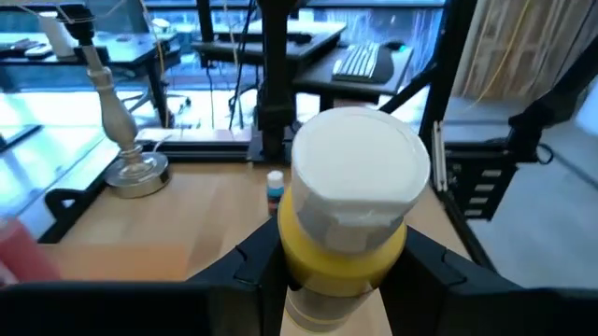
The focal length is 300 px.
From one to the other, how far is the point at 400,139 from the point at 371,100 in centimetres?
99.1

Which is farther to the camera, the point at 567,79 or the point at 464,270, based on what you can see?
the point at 567,79

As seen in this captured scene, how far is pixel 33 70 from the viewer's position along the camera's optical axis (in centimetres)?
310.0

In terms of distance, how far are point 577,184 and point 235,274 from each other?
2784mm

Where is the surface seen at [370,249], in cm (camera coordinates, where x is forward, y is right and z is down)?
(6.7, 1.5, 1.7)

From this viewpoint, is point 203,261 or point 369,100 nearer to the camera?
point 203,261

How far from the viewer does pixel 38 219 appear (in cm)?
172.8

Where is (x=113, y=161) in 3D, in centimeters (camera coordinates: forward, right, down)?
(67.9, -42.6, -2.1)

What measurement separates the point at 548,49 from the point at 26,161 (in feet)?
15.53

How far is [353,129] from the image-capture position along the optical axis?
0.06 metres

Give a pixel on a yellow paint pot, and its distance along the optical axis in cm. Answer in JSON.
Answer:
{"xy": [348, 219], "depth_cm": 5.6}

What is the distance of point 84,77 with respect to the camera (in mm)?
3132

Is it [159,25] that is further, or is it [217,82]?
[217,82]

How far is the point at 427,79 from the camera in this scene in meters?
0.62

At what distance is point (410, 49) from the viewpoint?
1.36m

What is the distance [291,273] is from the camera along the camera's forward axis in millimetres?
84

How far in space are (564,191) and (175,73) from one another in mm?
3406

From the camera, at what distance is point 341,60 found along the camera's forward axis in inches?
45.68
